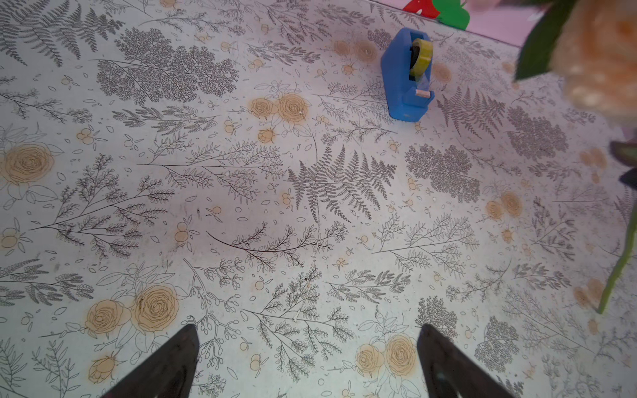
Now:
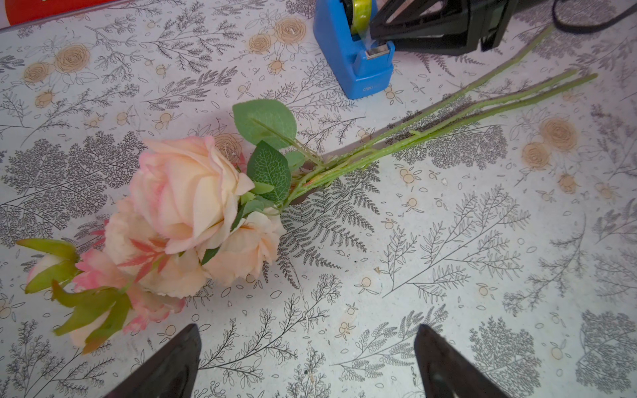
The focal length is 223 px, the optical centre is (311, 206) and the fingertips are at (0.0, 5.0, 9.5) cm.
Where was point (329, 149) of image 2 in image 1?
[366, 142]
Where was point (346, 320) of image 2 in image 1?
[343, 257]
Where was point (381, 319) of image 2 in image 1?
[366, 266]
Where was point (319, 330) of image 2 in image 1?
[323, 255]
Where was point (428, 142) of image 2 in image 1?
[432, 170]
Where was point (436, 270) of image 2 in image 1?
[411, 252]
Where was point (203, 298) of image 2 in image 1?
[248, 199]
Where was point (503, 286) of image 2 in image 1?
[449, 280]
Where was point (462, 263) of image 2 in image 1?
[429, 254]
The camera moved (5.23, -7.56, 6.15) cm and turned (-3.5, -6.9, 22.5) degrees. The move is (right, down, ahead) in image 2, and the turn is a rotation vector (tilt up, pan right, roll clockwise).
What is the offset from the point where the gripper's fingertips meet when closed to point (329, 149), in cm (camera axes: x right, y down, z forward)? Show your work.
Same point in image 1: (366, 142)
Lens distortion: small
With the camera's turn undone = (366, 142) rotated by (3.5, 6.9, -22.5) degrees = (363, 102)
Disparity in y = 102 - 149 = -47 px
Pixels from centre = 102 - 206 = -104 px
Depth = (focal length · move down - pixels from centre · move ahead) / disparity = (223 · (-7.56) - (-104) · 6.15) / (-47) = (-1685.88 - (-639.6)) / (-47) = -1046.28 / (-47) = 22.3 cm
Right of the camera ≈ 1.8 cm
Down from the camera ≈ -5.3 cm
From the fingertips = (right, down, depth) - fingertips = (1.8, -5.3, 22.3) - (0.0, 5.0, 9.5) = (1.8, -10.3, 12.8) cm
Would closing now pinch that exact spot? no
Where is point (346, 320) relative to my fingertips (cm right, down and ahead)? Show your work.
Same point in image 1: (343, 257)
Lens distortion: small
With the camera's turn undone = (343, 257) rotated by (3.5, 6.9, -22.5) degrees = (385, 223)
Disparity in y = 223 - 320 = -97 px
Pixels from centre = 223 - 206 = 17 px
Depth = (focal length · move down - pixels from centre · move ahead) / disparity = (223 · (-7.56) - 17 · 6.15) / (-97) = (-1685.88 - 104.55) / (-97) = -1790.43 / (-97) = 18.5 cm
Right of the camera ≈ 2.9 cm
Down from the camera ≈ 8.9 cm
From the fingertips = (right, down, depth) - fingertips = (2.9, 8.9, 18.5) - (0.0, 5.0, 9.5) = (2.9, 3.9, 9.0) cm
Would closing now pinch that exact spot? no
